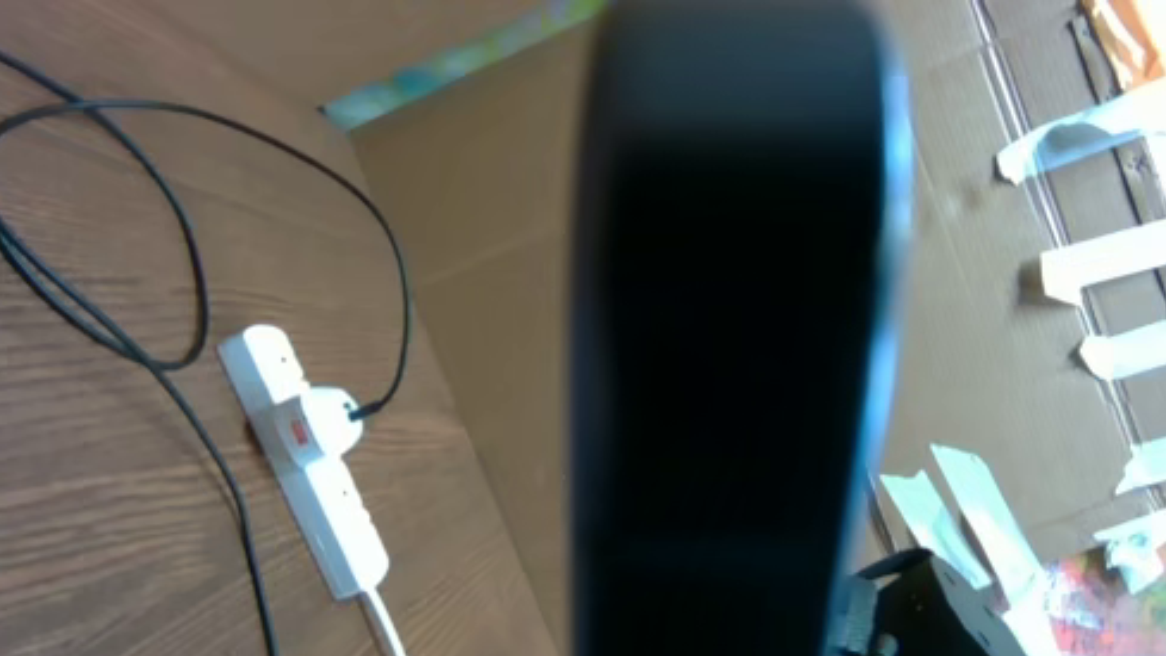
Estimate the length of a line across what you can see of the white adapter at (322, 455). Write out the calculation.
True size ≈ 20.6 cm
Opposite edges: (260, 325), (381, 579)
Size in the image = √((381 - 260)² + (579 - 325)²) = 281 px
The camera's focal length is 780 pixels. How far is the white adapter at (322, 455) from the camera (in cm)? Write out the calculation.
Depth = focal length · true size / size in the image = 780 · 20.6 / 281 = 57.2 cm
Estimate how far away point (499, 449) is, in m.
0.992
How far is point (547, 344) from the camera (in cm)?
97.3
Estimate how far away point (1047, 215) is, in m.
0.874
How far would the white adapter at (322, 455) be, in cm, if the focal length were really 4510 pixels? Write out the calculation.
Depth = focal length · true size / size in the image = 4510 · 20.6 / 281 = 330.6 cm
